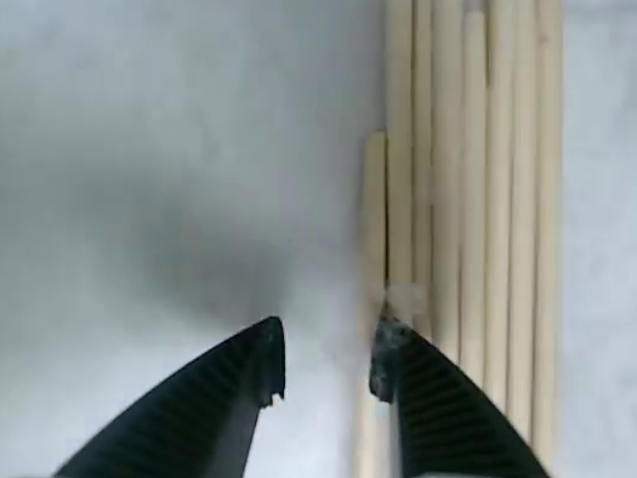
Compute the depth of the loose wooden chopsticks seen at x=481, y=195 in camera coordinates. (Unit: inches)

It's about 5.4 inches away.

Compute the depth of the spot at x=148, y=112 in camera coordinates. (Unit: inches)

It's about 4.9 inches away.

Compute the depth of the spot at x=314, y=468 in camera coordinates. (Unit: inches)

It's about 5.8 inches away.

Compute the depth of the spot at x=240, y=433 in camera coordinates. (Unit: inches)

It's about 4.2 inches away.

Compute the depth of the spot at x=553, y=208 in camera coordinates. (Unit: inches)

It's about 5.5 inches away.

Compute the depth of the spot at x=339, y=428 in camera coordinates. (Unit: inches)

It's about 5.7 inches away.

Which one is less deep in the scene, the spot at x=614, y=296 or the spot at x=168, y=417?

The spot at x=168, y=417 is nearer the lens.

How far apart are the spot at x=240, y=433 and the spot at x=314, y=468 in real space, point to point, in inches?

They're about 1.9 inches apart.

